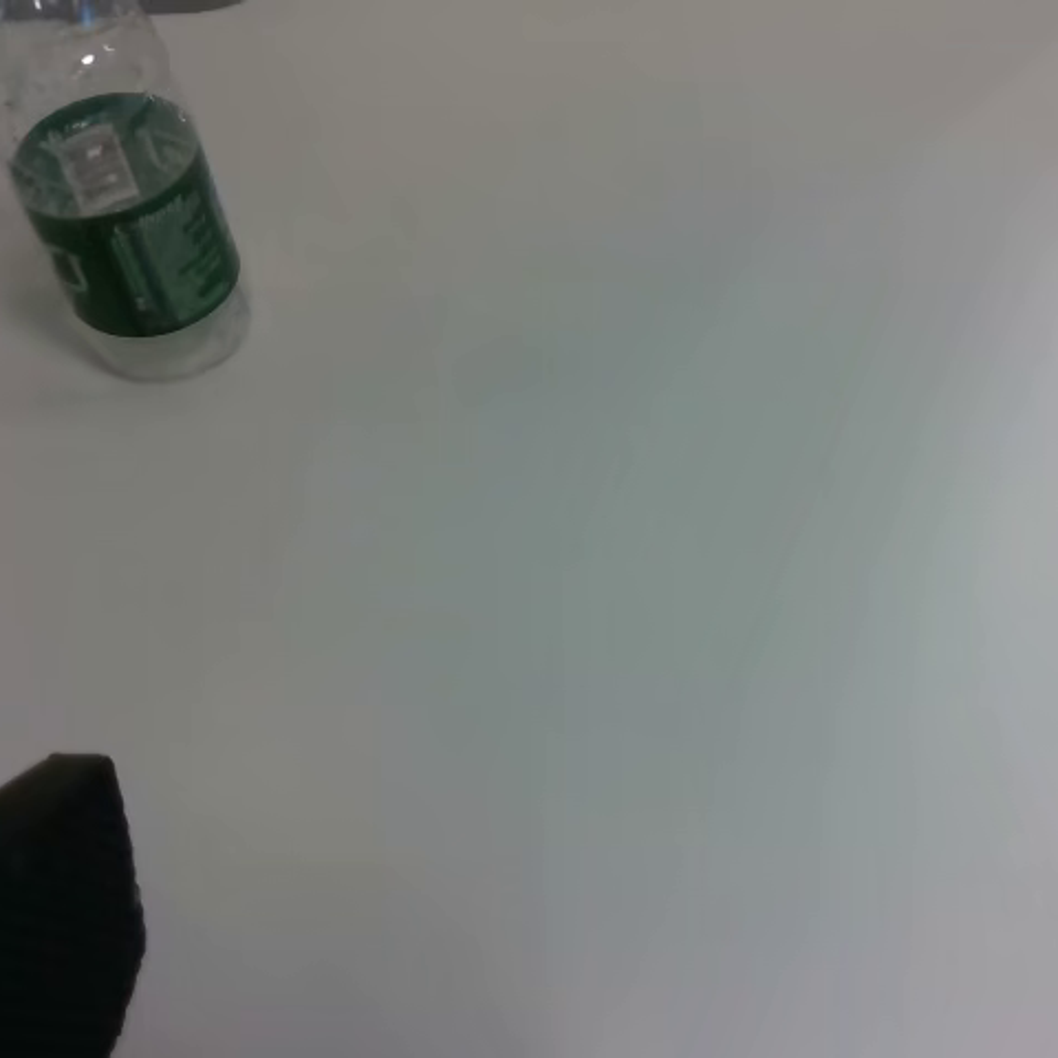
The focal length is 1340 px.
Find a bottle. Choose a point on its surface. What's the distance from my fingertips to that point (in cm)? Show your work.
Where the fingertips would meet: pixel (696, 865), depth ≈ 12.0 cm
Bottle: pixel (124, 221), depth ≈ 38.2 cm
Ahead = object depth - fingertip depth = 38.2 - 12.0 = 26.2 cm
Right of the fingertips ≈ -15.6 cm
Down from the fingertips ≈ -11.7 cm
Straight-line distance = √(ahead² + right² + down²) = √(26.2² + (-15.6)² + (-11.7)²) = 32.7 cm
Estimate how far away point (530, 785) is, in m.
0.366
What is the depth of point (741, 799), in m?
0.368
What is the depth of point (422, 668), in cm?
38.6
